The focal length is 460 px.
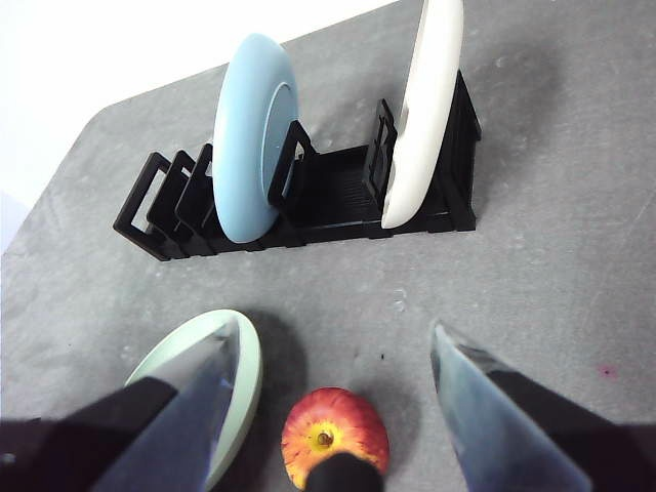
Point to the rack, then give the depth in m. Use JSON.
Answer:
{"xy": [338, 200], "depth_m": 0.495}

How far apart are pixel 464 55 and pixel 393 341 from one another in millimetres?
346

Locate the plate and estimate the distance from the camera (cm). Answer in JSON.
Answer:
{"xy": [249, 390], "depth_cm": 40.6}

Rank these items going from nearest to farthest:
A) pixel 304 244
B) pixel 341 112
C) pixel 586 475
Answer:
pixel 586 475
pixel 304 244
pixel 341 112

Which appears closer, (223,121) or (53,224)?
(223,121)

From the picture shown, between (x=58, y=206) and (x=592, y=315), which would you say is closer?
(x=592, y=315)

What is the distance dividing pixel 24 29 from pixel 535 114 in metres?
0.892

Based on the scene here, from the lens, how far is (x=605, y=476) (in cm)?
6.3

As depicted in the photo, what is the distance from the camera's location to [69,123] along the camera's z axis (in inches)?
39.87

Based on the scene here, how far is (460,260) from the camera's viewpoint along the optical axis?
393mm

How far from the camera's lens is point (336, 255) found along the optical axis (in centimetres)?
46.1

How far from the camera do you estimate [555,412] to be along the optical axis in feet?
0.275

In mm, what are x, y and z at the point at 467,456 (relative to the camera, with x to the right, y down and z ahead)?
(30, 48, 106)

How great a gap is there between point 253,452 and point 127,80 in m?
0.791

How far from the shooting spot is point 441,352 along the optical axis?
11.9cm

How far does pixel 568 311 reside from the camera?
330mm

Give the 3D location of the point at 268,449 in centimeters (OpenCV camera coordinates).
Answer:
(-5.6, 16.9, 38.3)

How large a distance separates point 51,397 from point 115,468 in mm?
588

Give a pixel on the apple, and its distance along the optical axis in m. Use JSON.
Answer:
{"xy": [333, 441], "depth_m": 0.307}

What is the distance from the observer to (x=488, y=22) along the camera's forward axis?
542 mm
